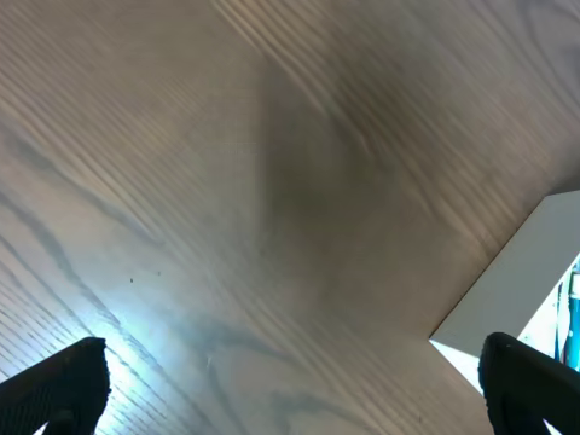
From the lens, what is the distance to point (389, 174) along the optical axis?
364 mm

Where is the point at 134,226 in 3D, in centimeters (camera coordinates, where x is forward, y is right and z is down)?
(31.9, -12.7, 0.7)

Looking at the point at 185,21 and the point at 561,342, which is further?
the point at 561,342

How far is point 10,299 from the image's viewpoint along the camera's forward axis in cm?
29.7

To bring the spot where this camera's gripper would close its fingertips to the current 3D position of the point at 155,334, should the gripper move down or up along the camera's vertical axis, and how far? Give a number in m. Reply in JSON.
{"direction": "down", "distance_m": 0.060}

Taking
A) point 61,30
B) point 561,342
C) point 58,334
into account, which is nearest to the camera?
point 58,334

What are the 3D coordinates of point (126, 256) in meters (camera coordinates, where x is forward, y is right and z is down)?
(0.316, -0.133, 0.032)

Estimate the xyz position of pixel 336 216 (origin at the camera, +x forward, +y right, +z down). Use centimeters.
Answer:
(35.1, 4.1, 0.0)

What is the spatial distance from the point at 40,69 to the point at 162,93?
98mm

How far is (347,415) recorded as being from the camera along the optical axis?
1.106ft

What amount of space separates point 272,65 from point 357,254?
18.6 cm

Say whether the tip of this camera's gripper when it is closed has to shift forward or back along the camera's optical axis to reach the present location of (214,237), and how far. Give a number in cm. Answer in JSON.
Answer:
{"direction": "forward", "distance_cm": 23.5}

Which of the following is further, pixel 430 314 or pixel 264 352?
pixel 430 314

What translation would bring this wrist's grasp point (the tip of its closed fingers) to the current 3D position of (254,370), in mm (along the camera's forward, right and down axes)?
(231, -28, 94)

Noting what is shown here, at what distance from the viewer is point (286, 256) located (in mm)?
340

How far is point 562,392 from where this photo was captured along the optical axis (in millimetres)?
66

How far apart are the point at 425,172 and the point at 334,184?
92 millimetres

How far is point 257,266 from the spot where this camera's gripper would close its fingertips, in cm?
24.1

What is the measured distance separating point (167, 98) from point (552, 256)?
340 millimetres

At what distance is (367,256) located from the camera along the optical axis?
35.3cm

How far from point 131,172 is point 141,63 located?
95 millimetres

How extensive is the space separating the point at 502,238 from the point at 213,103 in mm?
300

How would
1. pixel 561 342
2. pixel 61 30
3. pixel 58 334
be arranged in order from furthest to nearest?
pixel 561 342 > pixel 61 30 > pixel 58 334

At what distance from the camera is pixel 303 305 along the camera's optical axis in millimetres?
339

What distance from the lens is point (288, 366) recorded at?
33.2cm

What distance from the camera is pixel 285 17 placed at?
1.181ft

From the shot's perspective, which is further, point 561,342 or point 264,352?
point 561,342
